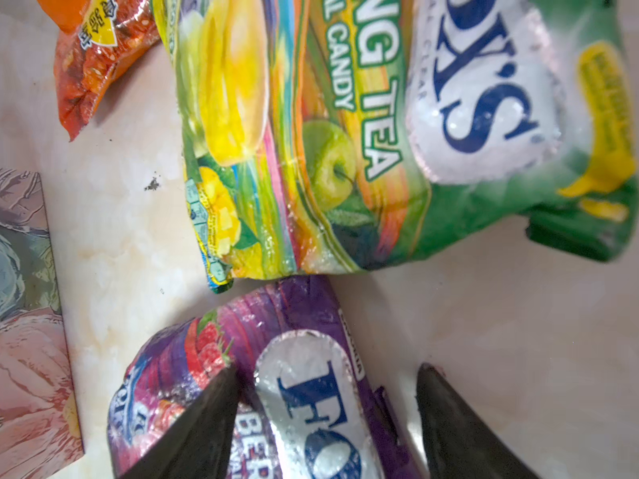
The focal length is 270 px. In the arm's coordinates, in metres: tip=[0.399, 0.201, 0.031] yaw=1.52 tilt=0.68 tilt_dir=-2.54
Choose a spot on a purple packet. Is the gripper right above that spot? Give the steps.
Purple packet: pixel (313, 421)
Spot straight below the gripper: (321, 380)
Gap right in the image ≈ 0.001 m
Gap up in the image ≈ -0.009 m
Image right, in the arm's axes = (cos(yaw), sin(yaw)) = (cos(1.52), sin(1.52)) = (0.051, 0.999)
Image up, in the arm's axes = (-sin(yaw), cos(yaw)) = (-0.999, 0.051)
Move = gap right * image right + gap up * image up = 0.001 * (0.051, 0.999) + (-0.009) * (-0.999, 0.051) = (0.009, 0.001) m
Target = tip + move = (0.399, 0.201) + (0.009, 0.001) = (0.408, 0.202) m
Distance to move = sqrt(0.009^2 + 0.001^2) = 0.009 m
Lined up (within 0.02 m)? 0.009 < 0.02, so yes
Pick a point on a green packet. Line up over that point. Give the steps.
Green packet: pixel (382, 123)
Spot straight below the gripper: (321, 380)
Gap right in the image ≈ 0.027 m
Gap up in the image ≈ 0.074 m
Image right, in the arm's axes = (cos(yaw), sin(yaw)) = (cos(1.52), sin(1.52)) = (0.051, 0.999)
Image up, in the arm's axes = (-sin(yaw), cos(yaw)) = (-0.999, 0.051)
Move = gap right * image right + gap up * image up = 0.027 * (0.051, 0.999) + 0.074 * (-0.999, 0.051) = (-0.073, 0.031) m
Target = tip + move = (0.399, 0.201) + (-0.073, 0.031) = (0.326, 0.232) m
Distance to move = sqrt((-0.073)^2 + 0.031^2) = 0.079 m
Lined up before the move (within 0.02 m)? 0.079 >= 0.02, so no
